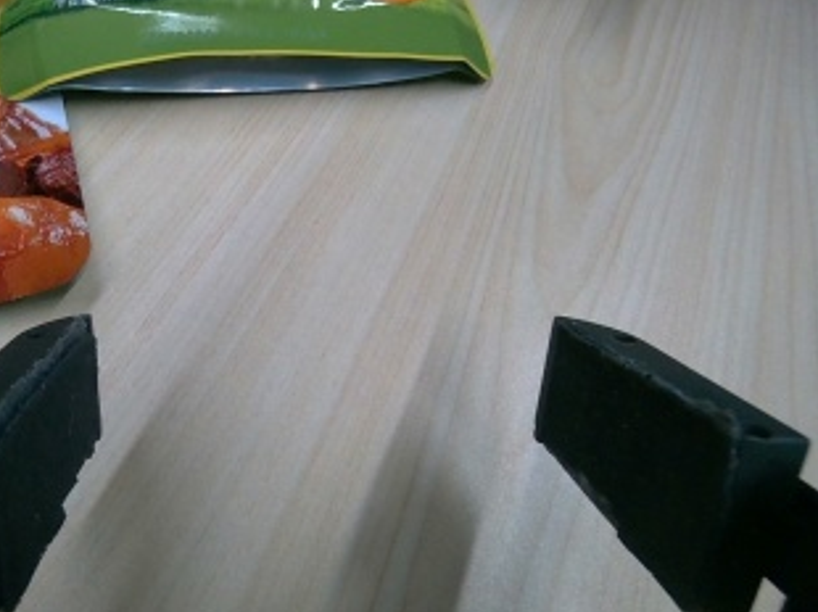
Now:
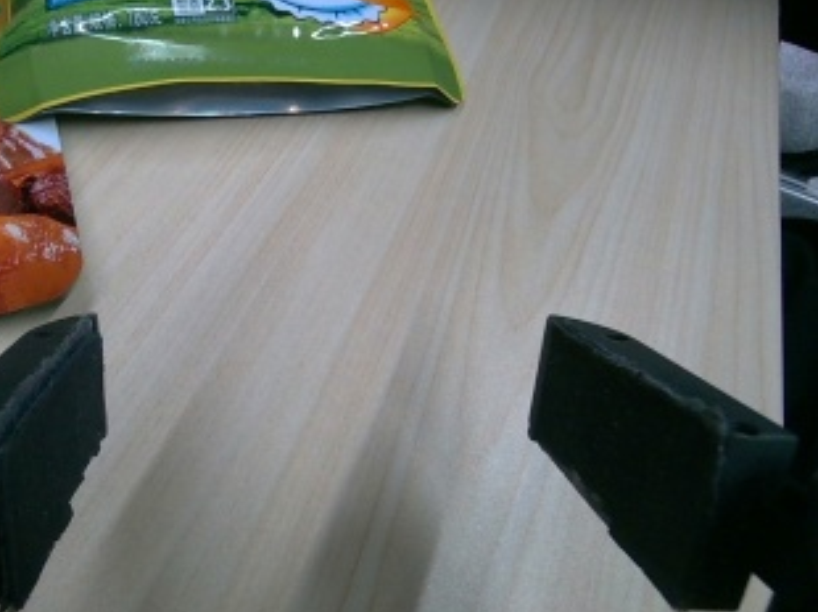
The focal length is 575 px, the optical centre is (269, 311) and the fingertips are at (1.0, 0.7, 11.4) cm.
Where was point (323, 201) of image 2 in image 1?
[345, 181]
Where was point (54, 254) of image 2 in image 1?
[60, 238]
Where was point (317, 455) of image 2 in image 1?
[342, 451]
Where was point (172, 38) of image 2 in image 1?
[184, 9]
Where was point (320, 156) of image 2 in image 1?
[341, 135]
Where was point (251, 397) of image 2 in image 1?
[270, 389]
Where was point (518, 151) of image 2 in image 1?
[551, 129]
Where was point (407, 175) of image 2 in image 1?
[433, 154]
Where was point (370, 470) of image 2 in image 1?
[399, 468]
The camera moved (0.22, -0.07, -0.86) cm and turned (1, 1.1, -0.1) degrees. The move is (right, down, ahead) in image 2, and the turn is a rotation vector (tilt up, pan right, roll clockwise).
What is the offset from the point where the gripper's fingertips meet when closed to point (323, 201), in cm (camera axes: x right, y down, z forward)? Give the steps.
In image 1: (345, 181)
Lens distortion: small
With the camera's turn undone = (345, 181) rotated by (-1, -1.1, 0.1) degrees = (334, 192)
Shift in x = 334 − 323 = 11 px
Pixels from centre = 334 − 269 = 65 px
Depth = (focal length × move right − pixels from centre × move ahead) ÷ shift = (575 × 0.22 − 65 × (-0.86)) ÷ 11 = (126.5 − (-55.9)) ÷ 11 = 182.4 ÷ 11 = 16.6 cm
Right of the camera = (x − centre x) × depth ÷ focal length = (323 − 269) × 16.6 ÷ 575 = 1.6 cm
Down from the camera = (y − centre y) × depth ÷ focal length = (201 − 311) × 16.6 ÷ 575 = -3.2 cm
Offset = (right, down, depth) − fingertips = (1.6, -3.2, 16.6) − (1.0, 0.7, 11.4) = (0.6, -3.9, 5.2) cm
Is that point where the fingertips would close? no
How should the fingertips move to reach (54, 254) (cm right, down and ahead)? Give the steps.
In image 1: (60, 238)
Lens distortion: small
With the camera's turn undone = (60, 238) rotated by (-1, -1.1, 0.1) degrees = (48, 247)
Shift in y = 247 − 254 = -7 px, too small to triangulate
Depth by eye ≈ 13.9 cm
Right of the camera = (x − centre x) × depth ÷ focal length = (54 − 269) × 13.9 ÷ 575 = -5.2 cm
Down from the camera = (y − centre y) × depth ÷ focal length = (254 − 311) × 13.9 ÷ 575 = -1.4 cm
Offset = (right, down, depth) − fingertips = (-5.2, -1.4, 13.9) − (1.0, 0.7, 11.4) = (-6.2, -2.1, 2.5) cm
Is that point where the fingertips would close? no
